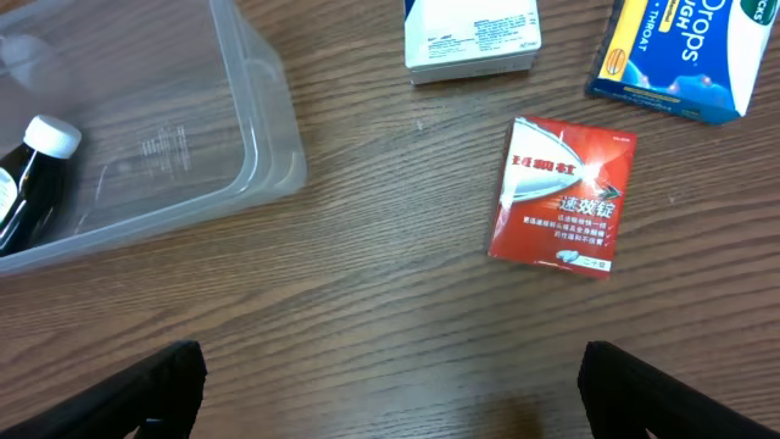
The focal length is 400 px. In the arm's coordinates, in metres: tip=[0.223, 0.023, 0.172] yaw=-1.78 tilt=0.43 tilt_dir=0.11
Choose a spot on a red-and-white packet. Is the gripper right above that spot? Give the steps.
Red-and-white packet: at (567, 170)
Where the gripper would land: (425, 263)
Offset right in the picture ≈ 0.085 m
Offset up in the picture ≈ 0.061 m
Picture right, in the arm's axes = (cos(yaw), sin(yaw)) = (cos(-1.78), sin(-1.78)) = (-0.208, -0.978)
Picture up, in the arm's axes = (-sin(yaw), cos(yaw)) = (0.978, -0.208)
Move = offset right * picture right + offset up * picture up = 0.085 * (-0.208, -0.978) + 0.061 * (0.978, -0.208) = (0.042, -0.096) m
Goal = tip + move = (0.223, 0.023) + (0.042, -0.096) = (0.265, -0.073) m
Length of the move = sqrt(0.042^2 + (-0.096)^2) = 0.105 m
Lined up (within 0.02 m)? 0.105 >= 0.02, so no
